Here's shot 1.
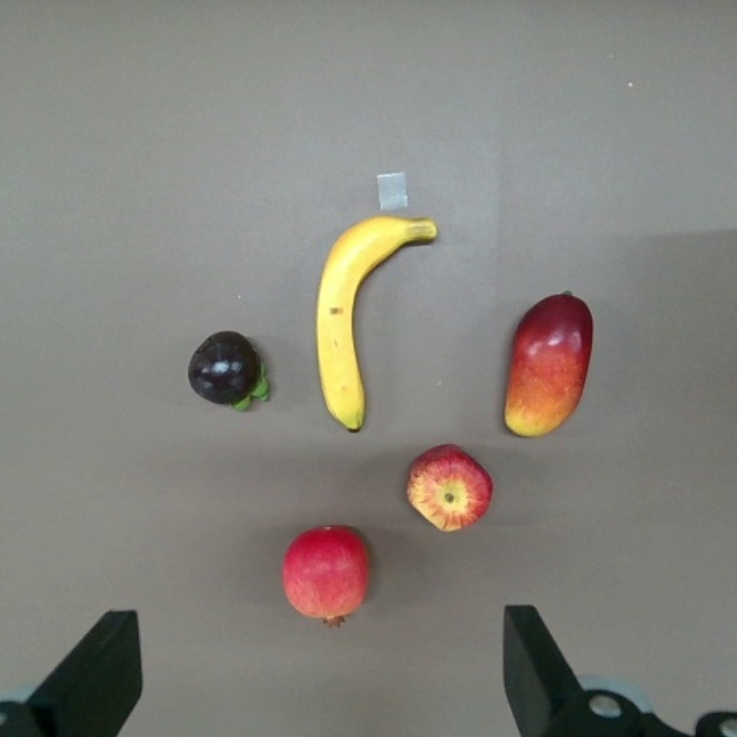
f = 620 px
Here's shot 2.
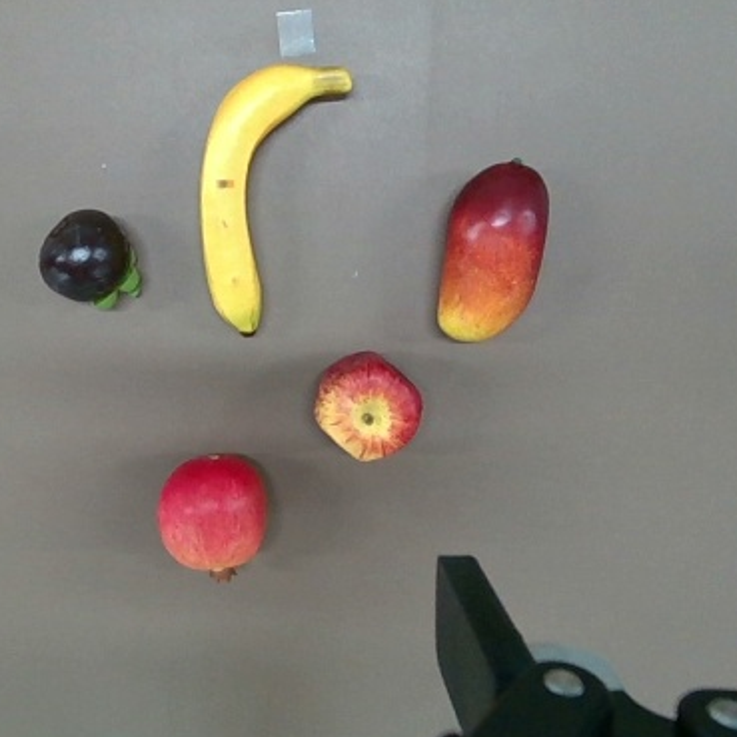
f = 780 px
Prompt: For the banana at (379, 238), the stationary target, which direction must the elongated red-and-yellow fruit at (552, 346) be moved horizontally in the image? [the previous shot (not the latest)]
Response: Left.

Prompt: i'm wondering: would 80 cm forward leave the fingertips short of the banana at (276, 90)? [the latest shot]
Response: Nope.

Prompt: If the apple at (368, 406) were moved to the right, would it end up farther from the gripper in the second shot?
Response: Yep.

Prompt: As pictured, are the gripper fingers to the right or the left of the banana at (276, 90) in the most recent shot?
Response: Left.

